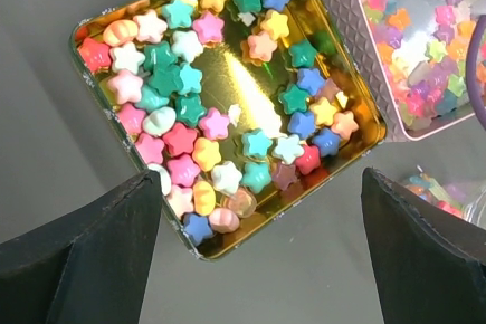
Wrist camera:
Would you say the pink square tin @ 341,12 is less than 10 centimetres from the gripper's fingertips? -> Nope
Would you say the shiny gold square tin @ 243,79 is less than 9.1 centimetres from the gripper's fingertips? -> Nope
